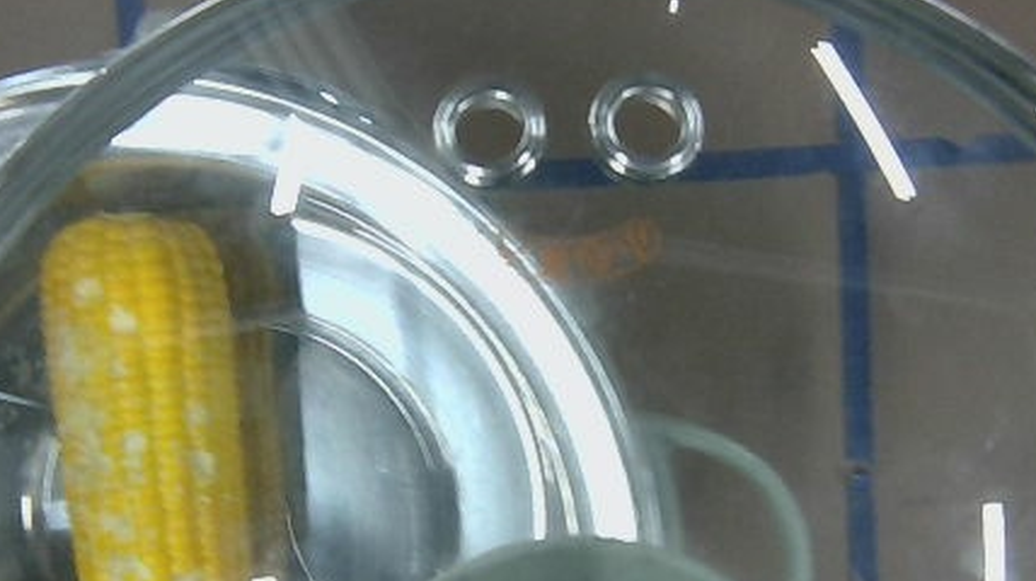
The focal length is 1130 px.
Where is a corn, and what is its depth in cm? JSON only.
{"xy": [134, 291], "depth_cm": 28.4}
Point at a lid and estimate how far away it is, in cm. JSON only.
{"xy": [666, 236], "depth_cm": 38.2}
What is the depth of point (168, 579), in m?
0.294
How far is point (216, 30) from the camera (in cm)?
18.1
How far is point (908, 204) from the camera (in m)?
0.378
